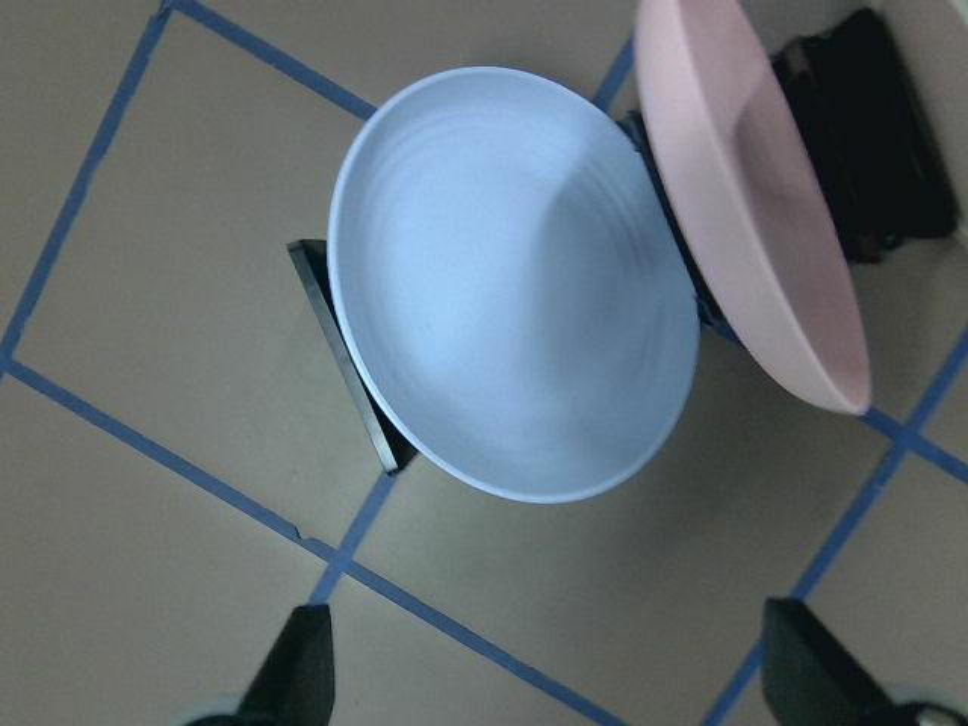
The gap from the gripper tips to the plate at (516, 301) is around 213 mm.
